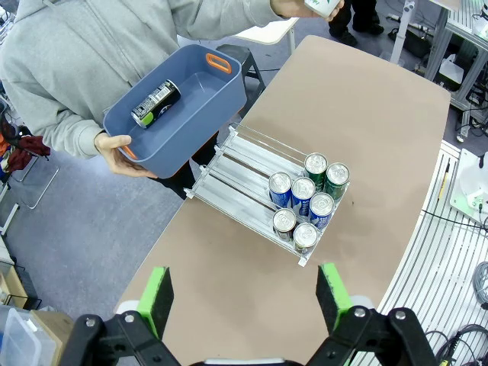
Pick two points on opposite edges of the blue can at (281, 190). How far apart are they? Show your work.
Actual size ≈ 4.6 cm
Endpoints: (269, 190), (290, 190)
Apparent size = 290 - 269 = 21 px
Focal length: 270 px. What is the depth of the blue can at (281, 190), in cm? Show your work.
Depth = focal length * actual size / apparent size = 270 * 4.6 / 21 = 59.1 cm
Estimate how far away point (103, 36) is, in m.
0.482
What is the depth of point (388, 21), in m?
2.113
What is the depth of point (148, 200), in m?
1.813
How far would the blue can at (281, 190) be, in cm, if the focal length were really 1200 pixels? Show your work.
Depth = focal length * actual size / apparent size = 1200 * 4.6 / 21 = 262.9 cm
